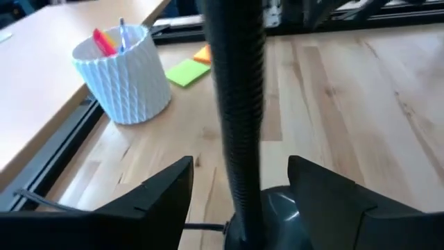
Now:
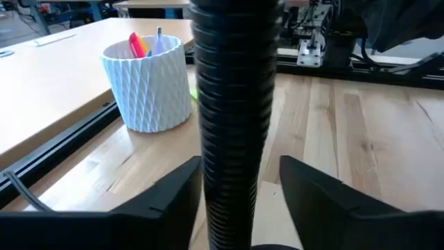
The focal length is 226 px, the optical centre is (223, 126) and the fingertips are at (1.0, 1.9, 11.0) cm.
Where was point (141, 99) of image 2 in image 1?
[124, 95]
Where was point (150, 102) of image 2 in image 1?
[134, 96]
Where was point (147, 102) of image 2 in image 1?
[130, 96]
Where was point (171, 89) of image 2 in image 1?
[150, 78]
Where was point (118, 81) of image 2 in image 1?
[98, 82]
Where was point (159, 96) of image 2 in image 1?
[140, 88]
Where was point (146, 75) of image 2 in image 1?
[124, 71]
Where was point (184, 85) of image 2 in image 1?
[160, 71]
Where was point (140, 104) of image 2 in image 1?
[124, 99]
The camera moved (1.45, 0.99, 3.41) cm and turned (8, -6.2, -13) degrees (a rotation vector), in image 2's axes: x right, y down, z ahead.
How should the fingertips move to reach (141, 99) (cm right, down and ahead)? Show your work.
Match in image 1: (124, 95)
Lens distortion: small
Without the rotation = (124, 95) rotated by (-8, 6.2, 13) degrees = (158, 109)
Disparity in x = 158 - 141 = 17 px
Pixels from centre = 158 - 223 = -65 px
Depth = (focal length * move right - pixels from centre * move ahead) / disparity = (226 * 1.45 - (-65) * 3.41) / 17 = (327.7 - (-221.65)) / 17 = 549.35 / 17 = 32.3 cm
Right of the camera = (x - centre x) * depth / focal length = (141 - 223) * 32.3 / 226 = -11.7 cm
Down from the camera = (y - centre y) * depth / focal length = (99 - 126) * 32.3 / 226 = -3.9 cm
From the fingertips = (right, down, depth) - fingertips = (-11.7, -3.9, 32.3) - (1.0, 1.9, 11.0) = (-12.7, -5.8, 21.3) cm
Between the fingers? no
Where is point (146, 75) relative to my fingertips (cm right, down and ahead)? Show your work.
Match in image 1: (124, 71)
Lens distortion: small
Without the rotation = (124, 71) rotated by (-8, 6.2, 13) degrees = (164, 88)
Disparity in x = 164 - 146 = 18 px
Pixels from centre = 164 - 223 = -59 px
Depth = (focal length * move right - pixels from centre * move ahead) / disparity = (226 * 1.45 - (-59) * 3.41) / 18 = (327.7 - (-201.19)) / 18 = 528.89 / 18 = 29.4 cm
Right of the camera: about -10.1 cm
Down from the camera: about -6.8 cm
From the fingertips = (right, down, depth) - fingertips = (-10.1, -6.8, 29.4) - (1.0, 1.9, 11.0) = (-11.1, -8.7, 18.4) cm
Between the fingers? no
